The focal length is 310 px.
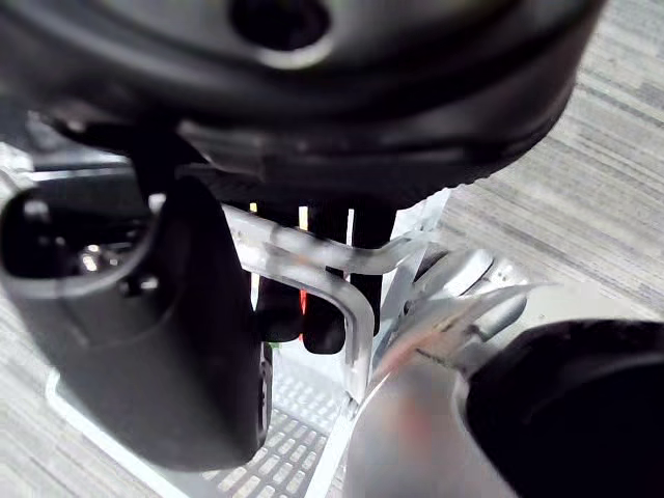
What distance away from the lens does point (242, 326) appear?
65 mm

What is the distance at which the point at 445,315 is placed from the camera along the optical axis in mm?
165

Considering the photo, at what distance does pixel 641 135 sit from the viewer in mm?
535

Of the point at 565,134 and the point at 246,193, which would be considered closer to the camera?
the point at 246,193

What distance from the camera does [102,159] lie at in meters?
0.044

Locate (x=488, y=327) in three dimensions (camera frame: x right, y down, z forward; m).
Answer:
(0.064, 0.032, 0.134)

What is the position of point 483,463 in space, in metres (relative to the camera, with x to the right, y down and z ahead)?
(0.036, 0.051, 0.076)

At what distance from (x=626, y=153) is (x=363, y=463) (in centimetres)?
70.6

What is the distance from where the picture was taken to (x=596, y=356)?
0.101 meters

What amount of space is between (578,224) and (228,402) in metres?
0.679

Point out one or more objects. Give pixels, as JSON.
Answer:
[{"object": "clear basket handle", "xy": [311, 255]}]

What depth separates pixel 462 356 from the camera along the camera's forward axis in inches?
4.75

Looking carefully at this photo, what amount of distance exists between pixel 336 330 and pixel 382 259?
0.033m

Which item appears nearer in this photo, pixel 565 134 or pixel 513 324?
pixel 513 324

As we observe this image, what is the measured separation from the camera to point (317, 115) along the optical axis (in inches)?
1.78

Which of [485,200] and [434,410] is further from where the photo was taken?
[485,200]

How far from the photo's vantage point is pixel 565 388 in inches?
3.96

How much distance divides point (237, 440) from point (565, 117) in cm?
71.9
